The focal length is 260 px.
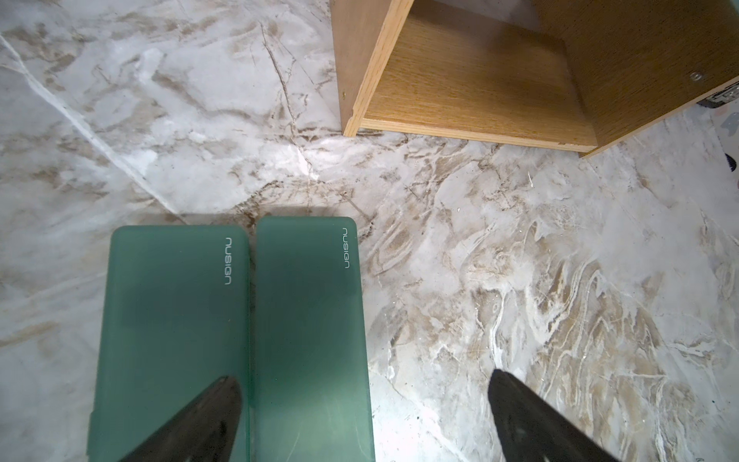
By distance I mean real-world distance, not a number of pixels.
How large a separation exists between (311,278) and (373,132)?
0.14 meters

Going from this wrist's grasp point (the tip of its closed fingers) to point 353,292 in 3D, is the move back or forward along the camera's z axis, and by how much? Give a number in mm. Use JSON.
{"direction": "forward", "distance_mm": 79}

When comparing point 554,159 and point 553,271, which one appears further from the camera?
point 554,159

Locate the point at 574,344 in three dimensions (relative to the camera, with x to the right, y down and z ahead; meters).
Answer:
(0.208, 0.098, 0.258)

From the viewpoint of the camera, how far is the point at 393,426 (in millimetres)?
188

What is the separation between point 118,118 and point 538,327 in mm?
376

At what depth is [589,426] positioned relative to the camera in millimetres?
242

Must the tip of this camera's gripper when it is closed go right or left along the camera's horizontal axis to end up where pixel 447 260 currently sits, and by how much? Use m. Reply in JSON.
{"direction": "right", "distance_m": 0.074}

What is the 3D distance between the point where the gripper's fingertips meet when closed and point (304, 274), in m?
0.09

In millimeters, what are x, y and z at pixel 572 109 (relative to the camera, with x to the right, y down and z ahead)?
(245, -144, 307)

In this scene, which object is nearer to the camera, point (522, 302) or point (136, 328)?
point (136, 328)

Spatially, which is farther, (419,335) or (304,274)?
(419,335)

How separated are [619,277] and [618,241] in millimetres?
43

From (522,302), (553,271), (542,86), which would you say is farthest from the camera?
(542,86)

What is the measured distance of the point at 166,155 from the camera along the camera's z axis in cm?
18.2

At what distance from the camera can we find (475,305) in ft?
0.76

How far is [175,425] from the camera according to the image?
7.0 centimetres

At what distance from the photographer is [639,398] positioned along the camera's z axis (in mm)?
270

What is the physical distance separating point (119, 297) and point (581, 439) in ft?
0.64

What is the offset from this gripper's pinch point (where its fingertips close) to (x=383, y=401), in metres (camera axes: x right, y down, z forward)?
(0.013, 0.060, 0.094)

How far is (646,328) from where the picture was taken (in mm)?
296

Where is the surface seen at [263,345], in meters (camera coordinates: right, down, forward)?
(-0.059, 0.058, 0.151)

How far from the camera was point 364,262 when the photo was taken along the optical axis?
0.684ft

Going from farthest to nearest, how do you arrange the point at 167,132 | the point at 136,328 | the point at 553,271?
the point at 553,271, the point at 167,132, the point at 136,328

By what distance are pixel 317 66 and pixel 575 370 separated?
1.196 feet

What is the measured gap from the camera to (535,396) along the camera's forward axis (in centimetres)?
7.7

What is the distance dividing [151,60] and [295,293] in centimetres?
19.7
